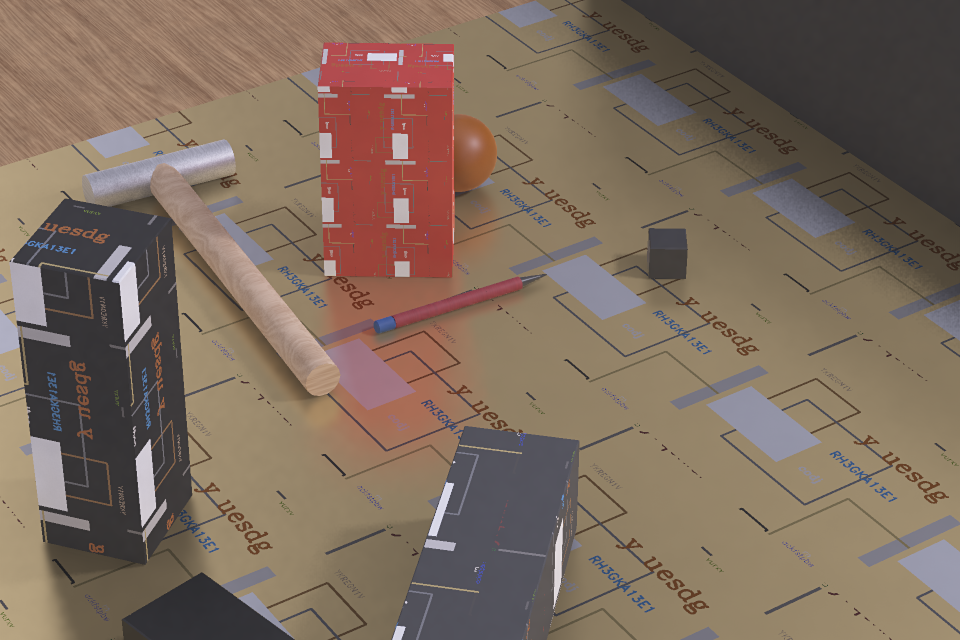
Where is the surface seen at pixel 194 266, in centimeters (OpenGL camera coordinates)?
(-20.1, 3.8, -180.1)

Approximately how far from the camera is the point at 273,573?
1530mm

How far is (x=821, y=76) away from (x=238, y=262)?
47.9cm

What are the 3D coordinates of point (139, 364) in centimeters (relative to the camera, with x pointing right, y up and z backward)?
(-19.5, -2.6, -146.8)

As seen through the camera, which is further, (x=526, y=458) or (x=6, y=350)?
(x=6, y=350)

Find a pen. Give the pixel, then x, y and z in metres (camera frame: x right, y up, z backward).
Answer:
(453, 303), at (-0.018, 0.011, -1.752)

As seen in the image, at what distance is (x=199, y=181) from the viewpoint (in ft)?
6.176

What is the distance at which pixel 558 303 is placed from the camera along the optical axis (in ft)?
5.793

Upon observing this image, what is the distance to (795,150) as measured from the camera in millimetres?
1935

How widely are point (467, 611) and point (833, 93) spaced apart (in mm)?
679

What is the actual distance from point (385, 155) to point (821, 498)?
0.382 metres

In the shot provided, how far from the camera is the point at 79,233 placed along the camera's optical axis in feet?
4.786

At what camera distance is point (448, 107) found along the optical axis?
67.41 inches

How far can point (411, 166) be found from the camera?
1739 millimetres

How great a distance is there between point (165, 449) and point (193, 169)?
0.390 m

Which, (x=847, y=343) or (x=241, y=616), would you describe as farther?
(x=847, y=343)

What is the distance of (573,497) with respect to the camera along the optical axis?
1.530 m

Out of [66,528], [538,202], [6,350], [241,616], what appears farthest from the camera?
[538,202]
